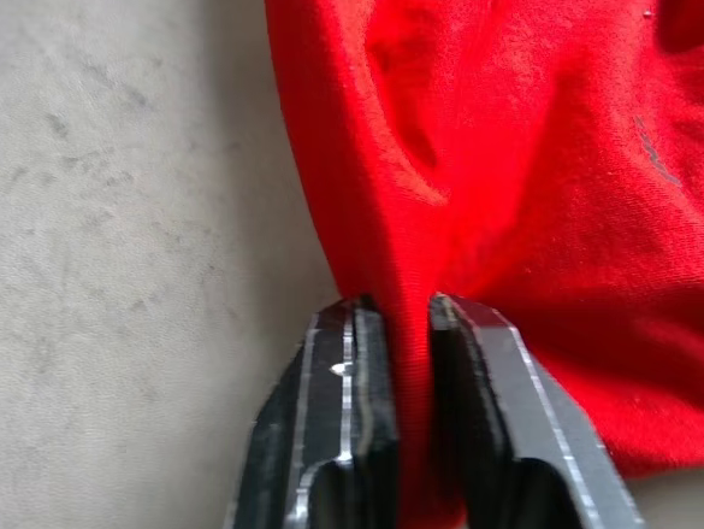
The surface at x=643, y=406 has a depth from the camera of 9.2 cm.
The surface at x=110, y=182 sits 11.4 cm from the camera.
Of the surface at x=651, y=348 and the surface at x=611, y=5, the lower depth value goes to the surface at x=651, y=348.
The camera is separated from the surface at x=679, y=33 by 13.7 cm.
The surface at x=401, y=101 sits 10.5 cm from the camera.
